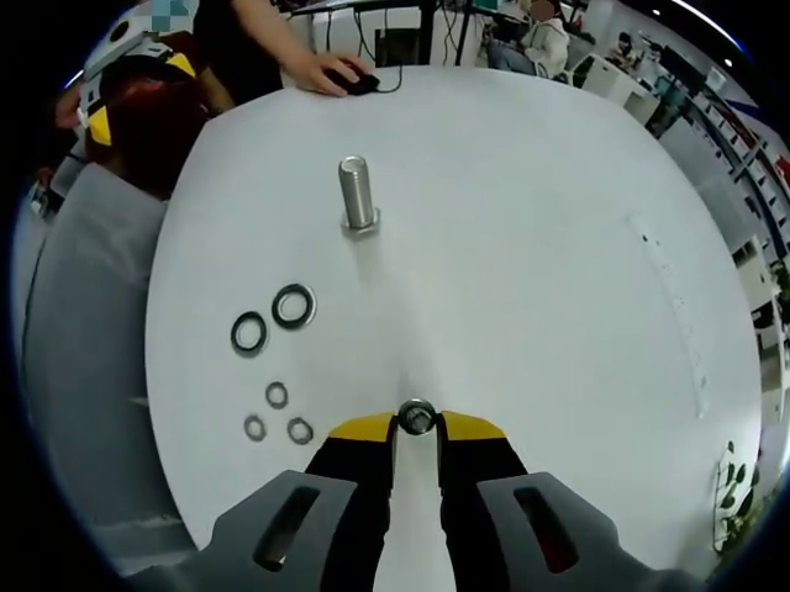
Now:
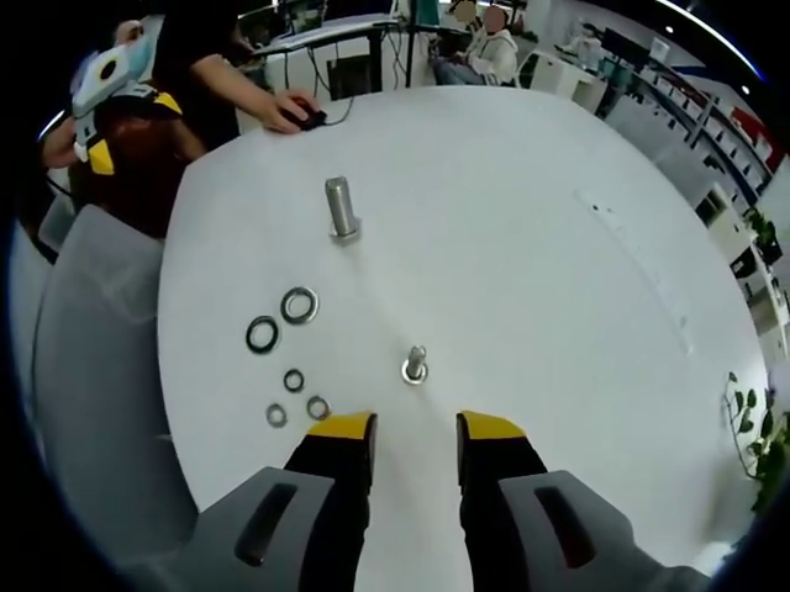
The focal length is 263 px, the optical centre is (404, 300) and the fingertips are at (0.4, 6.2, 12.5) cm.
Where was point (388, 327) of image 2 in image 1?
[391, 341]
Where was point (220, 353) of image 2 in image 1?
[203, 346]
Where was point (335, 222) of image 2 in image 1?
[348, 212]
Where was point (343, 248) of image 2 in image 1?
[355, 243]
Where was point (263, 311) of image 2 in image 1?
[252, 307]
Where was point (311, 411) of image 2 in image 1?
[291, 431]
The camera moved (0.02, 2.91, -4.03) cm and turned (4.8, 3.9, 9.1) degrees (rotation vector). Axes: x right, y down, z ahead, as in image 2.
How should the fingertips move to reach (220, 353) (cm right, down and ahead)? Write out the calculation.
Match in image 1: (203, 346)
Lens distortion: too large to triangulate
Estimated depth ~ 19.4 cm
Right of the camera ~ -16.9 cm
Down from the camera ~ 4.9 cm
From the fingertips = (right, down, depth) - fingertips = (-16.9, 4.9, 19.4) - (0.4, 6.2, 12.5) = (-17.3, -1.3, 6.9) cm
If I closed now, would that point be between the fingertips? no
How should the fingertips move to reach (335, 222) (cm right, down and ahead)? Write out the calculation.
Match in image 1: (348, 212)
Lens distortion: small
With the camera's turn undone = (348, 212) rotated by (-4.8, -3.9, -9.1) degrees = (319, 246)
Disparity in y = 246 - 222 = 24 px
Pixels from centre = 246 - 300 = -54 px
Depth = (focal length * move down - pixels from centre * move ahead) / disparity = (263 * 2.91 - (-54) * (-4.03)) / 24 = (765.33 - 217.62) / 24 = 547.71 / 24 = 22.8 cm
Right of the camera ~ -6.4 cm
Down from the camera ~ -7.2 cm
From the fingertips = (right, down, depth) - fingertips = (-6.4, -7.2, 22.8) - (0.4, 6.2, 12.5) = (-6.8, -13.4, 10.3) cm
If I closed now, would that point be between the fingertips? no
